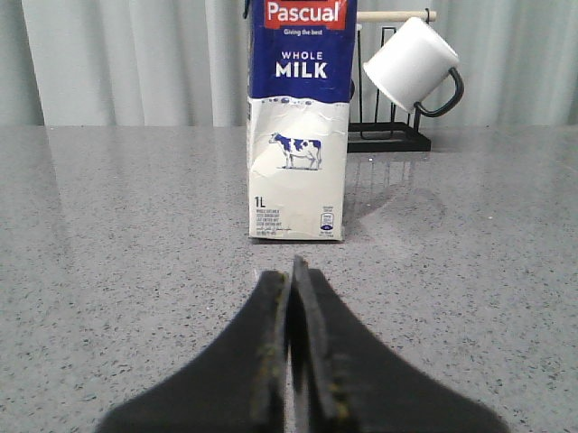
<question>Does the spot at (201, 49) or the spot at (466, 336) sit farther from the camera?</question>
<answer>the spot at (201, 49)</answer>
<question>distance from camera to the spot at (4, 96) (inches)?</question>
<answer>30 in</answer>
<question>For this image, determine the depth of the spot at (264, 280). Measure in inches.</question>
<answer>4 in</answer>
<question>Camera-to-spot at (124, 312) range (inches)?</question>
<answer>11 in</answer>
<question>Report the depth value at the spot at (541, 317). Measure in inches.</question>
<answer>10 in</answer>
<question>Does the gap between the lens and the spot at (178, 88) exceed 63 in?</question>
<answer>no</answer>
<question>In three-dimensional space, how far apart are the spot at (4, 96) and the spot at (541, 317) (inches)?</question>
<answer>33 in</answer>
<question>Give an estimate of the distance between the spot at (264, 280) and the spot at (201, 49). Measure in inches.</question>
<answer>28 in</answer>
